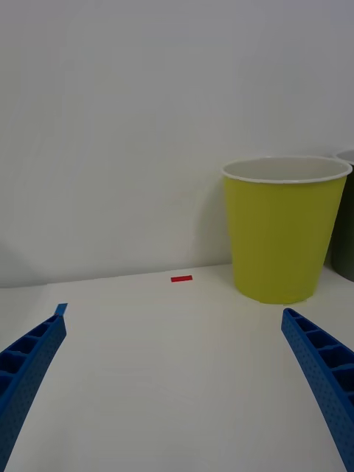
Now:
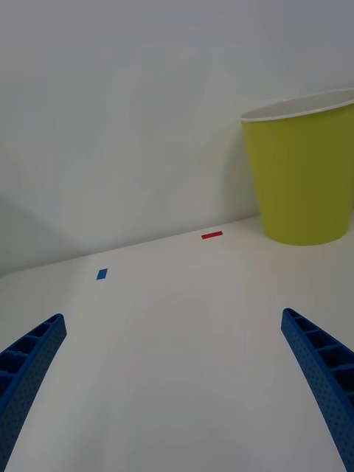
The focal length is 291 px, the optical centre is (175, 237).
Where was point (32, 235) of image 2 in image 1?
out of view
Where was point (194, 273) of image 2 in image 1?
[158, 322]
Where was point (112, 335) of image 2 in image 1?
[60, 389]
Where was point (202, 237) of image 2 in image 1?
[171, 279]
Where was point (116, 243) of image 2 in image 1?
[79, 273]
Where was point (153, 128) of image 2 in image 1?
[134, 165]
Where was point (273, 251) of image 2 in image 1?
[240, 306]
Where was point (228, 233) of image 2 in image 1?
[198, 278]
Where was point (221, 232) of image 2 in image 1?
[191, 277]
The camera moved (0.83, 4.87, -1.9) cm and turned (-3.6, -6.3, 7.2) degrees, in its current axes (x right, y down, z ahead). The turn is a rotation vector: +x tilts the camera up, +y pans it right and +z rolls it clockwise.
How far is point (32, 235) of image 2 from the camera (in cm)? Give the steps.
In image 1: out of view, so can't triangulate
Estimated depth ≈ 67.2 cm
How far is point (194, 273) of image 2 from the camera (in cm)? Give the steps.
In image 1: (158, 322)
Lens distortion: small
Without the rotation = (158, 322) rotated by (3.6, 6.3, -7.2) degrees = (199, 302)
Shift in y = 302 - 273 = 29 px
Pixels from centre = 302 - 237 = 65 px
Depth = (focal length · move down - pixels from centre · move ahead) / shift = (291 · 4.87 - 65 · (-1.9)) / 29 = (1417.17 - (-123.5)) / 29 = 1540.67 / 29 = 53.1 cm
